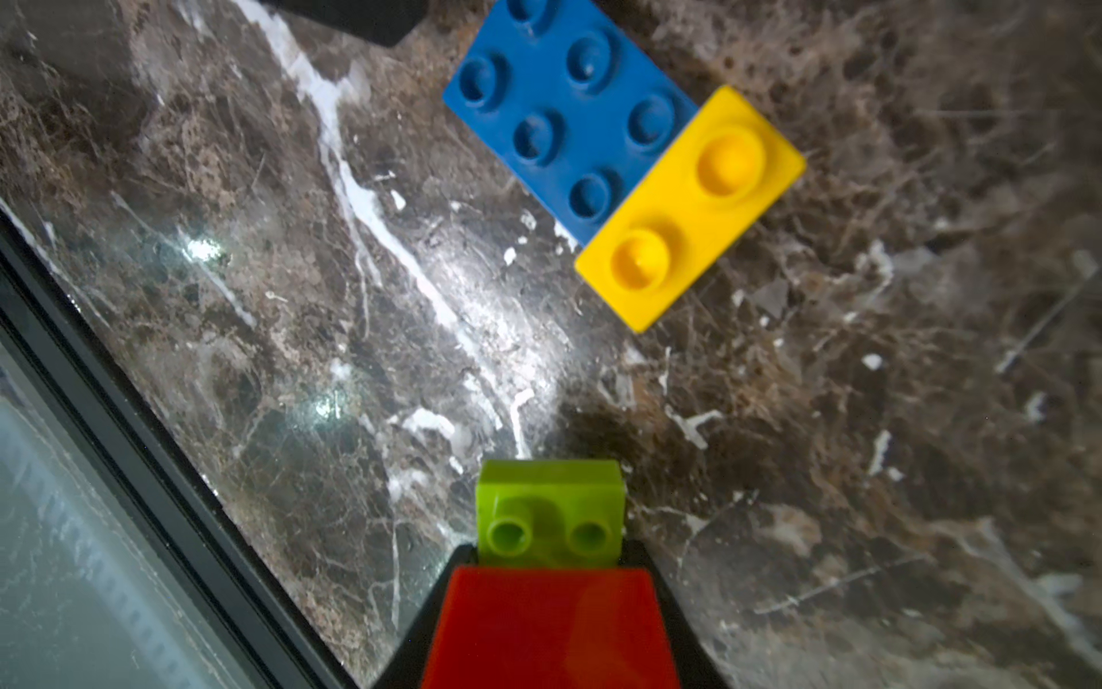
Prompt: ok so the lime-green brick near column 548, row 503 and the yellow brick near column 729, row 166, which one is further away from the camera in this shot
Response: Comparing the lime-green brick near column 548, row 503 with the yellow brick near column 729, row 166, the object at greater depth is the lime-green brick.

Prompt: What's the depth of the blue brick near column 557, row 89 in this frame?
Response: The blue brick near column 557, row 89 sits 8 cm from the camera.

